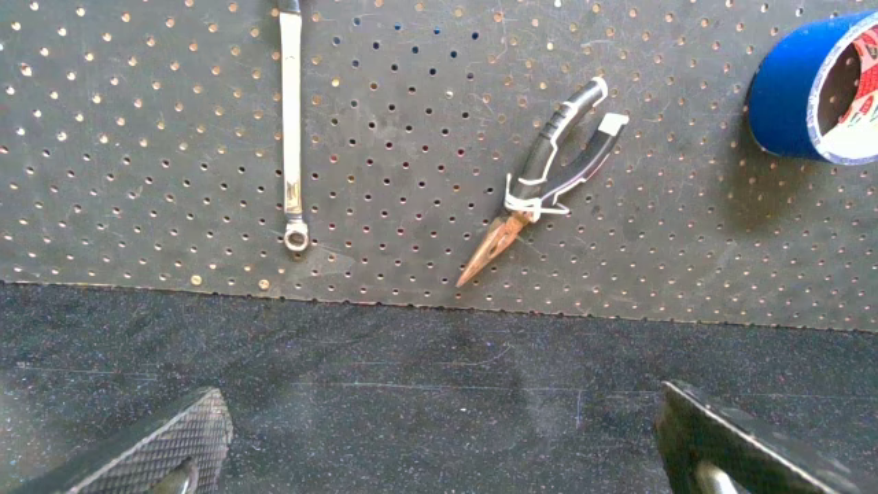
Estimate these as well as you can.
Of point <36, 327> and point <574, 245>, point <36, 327> is lower.
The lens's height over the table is 0.24 metres.
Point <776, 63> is 0.22 metres above the table.
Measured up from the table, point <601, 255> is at 0.06 metres.
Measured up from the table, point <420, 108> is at 0.16 metres.
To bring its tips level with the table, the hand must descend 0.16 metres.
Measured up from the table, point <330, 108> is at 0.16 metres.
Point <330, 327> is 0.00 metres above the table.
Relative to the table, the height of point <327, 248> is 0.05 metres.
